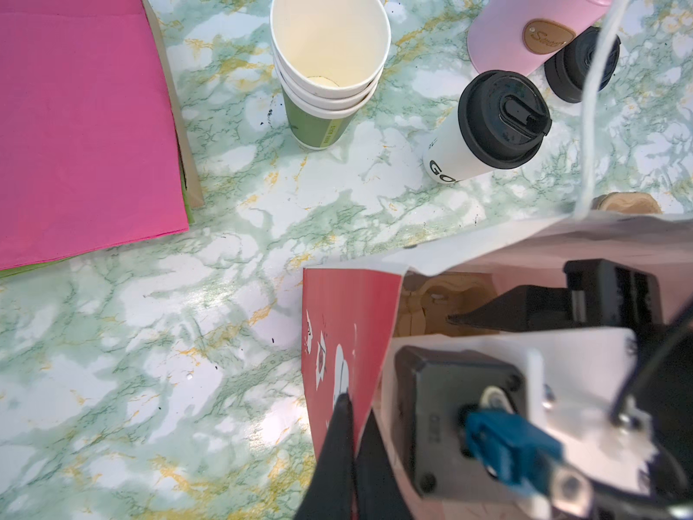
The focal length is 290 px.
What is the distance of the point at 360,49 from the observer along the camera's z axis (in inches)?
9.62

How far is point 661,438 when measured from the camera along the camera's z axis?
0.347ft

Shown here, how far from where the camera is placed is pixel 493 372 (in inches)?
3.54

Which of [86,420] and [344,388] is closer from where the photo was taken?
[344,388]

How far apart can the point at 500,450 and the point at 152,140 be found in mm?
317

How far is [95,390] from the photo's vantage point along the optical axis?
287 mm

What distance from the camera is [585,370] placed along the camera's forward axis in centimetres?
11.6

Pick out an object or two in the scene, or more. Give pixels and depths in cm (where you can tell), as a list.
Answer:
- screwed white plate (578,356): 11.7 cm
- blue plug (506,445)

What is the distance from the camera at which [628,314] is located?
124mm

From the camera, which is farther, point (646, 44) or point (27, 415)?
point (646, 44)

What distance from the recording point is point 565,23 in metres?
0.29

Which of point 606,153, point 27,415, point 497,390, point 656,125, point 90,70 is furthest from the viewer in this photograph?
point 656,125

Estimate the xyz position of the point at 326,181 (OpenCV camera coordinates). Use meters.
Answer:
(-0.023, -0.089, 0.343)

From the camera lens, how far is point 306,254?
33.6 centimetres

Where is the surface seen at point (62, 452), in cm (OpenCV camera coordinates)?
(-26.4, 16.7, 27.9)

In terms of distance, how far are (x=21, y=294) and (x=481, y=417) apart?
0.39 metres

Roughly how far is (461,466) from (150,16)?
1.283ft

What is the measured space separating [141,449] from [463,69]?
56.2 centimetres
